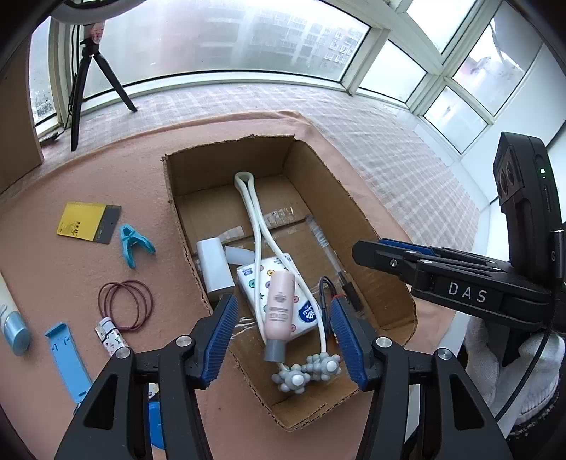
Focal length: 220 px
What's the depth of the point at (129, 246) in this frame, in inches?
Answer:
6.9
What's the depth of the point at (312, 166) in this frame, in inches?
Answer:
9.8
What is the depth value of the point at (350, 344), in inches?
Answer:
3.2
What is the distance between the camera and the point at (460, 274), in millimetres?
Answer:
75
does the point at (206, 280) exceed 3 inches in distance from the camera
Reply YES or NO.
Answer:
YES
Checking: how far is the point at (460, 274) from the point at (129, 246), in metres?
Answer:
0.255
